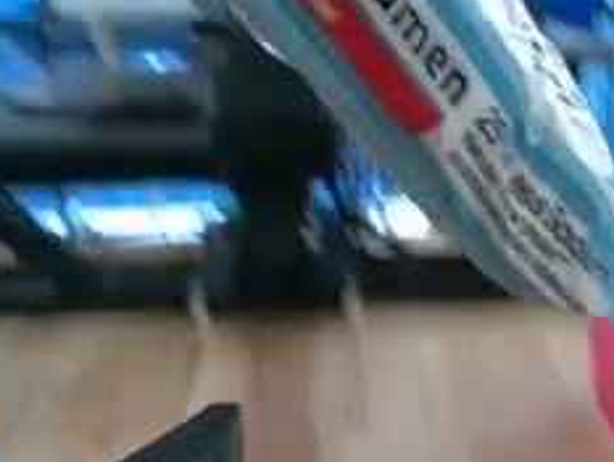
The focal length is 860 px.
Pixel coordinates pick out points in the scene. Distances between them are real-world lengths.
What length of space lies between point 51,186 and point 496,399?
0.621 m

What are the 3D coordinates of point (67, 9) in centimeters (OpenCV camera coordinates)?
(-79.4, -73.6, 297.2)

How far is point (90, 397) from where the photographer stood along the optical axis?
0.504m

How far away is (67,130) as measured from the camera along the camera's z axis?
956 millimetres

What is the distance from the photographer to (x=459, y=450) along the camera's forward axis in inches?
16.93

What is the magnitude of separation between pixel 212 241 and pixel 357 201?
11.3 centimetres

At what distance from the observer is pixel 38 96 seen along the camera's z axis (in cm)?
112.3

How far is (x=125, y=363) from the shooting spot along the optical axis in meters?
0.545

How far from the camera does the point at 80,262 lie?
613 millimetres

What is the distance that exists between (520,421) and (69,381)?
0.269 meters

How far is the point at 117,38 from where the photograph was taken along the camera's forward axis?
2939 millimetres

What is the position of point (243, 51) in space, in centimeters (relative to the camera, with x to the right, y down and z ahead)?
(-3.9, -11.5, 56.3)

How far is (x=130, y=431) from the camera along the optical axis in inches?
18.16

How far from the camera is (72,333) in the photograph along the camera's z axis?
594 mm

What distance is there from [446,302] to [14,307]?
0.311 metres

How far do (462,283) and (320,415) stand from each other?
19.3 cm

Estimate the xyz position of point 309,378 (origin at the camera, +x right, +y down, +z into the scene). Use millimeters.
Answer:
(3, 90, 514)

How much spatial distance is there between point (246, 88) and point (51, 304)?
0.692ft
